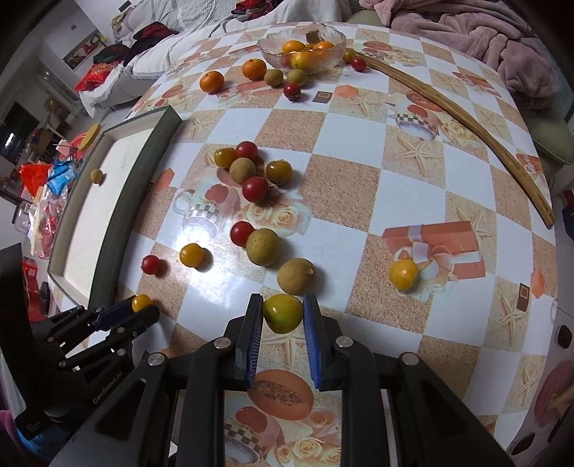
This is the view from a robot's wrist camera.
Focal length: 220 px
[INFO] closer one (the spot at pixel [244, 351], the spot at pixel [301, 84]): The spot at pixel [244, 351].
